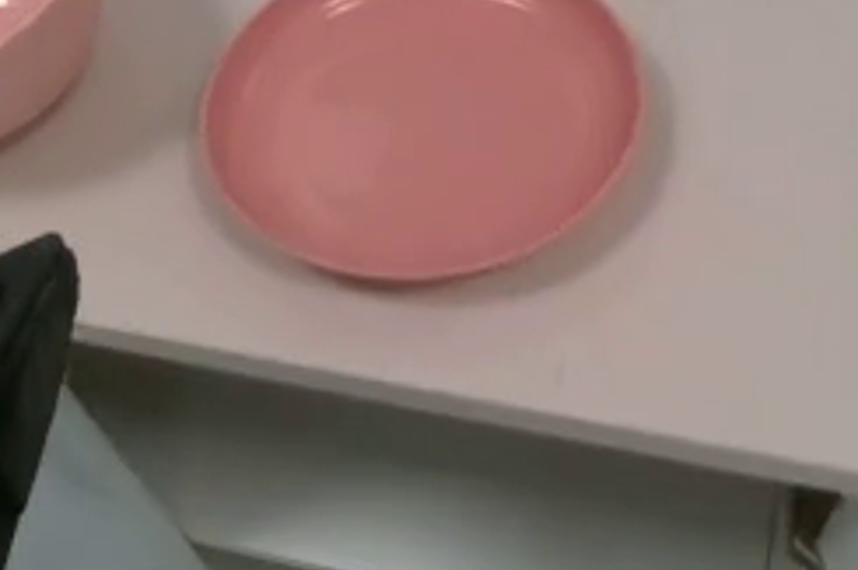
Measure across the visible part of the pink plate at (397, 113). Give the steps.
Real size ~ 16.9 cm
Edge pixels: (204, 113), (639, 113)
Apparent size = 639 - 204 = 435 px
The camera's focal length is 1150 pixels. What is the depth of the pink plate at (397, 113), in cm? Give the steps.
Depth = focal length * real size / apparent size = 1150 * 16.9 / 435 = 44.7 cm
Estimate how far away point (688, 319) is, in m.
0.395
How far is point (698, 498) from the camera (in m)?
0.730
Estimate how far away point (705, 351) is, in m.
0.388
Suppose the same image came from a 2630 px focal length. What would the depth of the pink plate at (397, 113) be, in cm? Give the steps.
Depth = focal length * real size / apparent size = 2630 * 16.9 / 435 = 102.2 cm
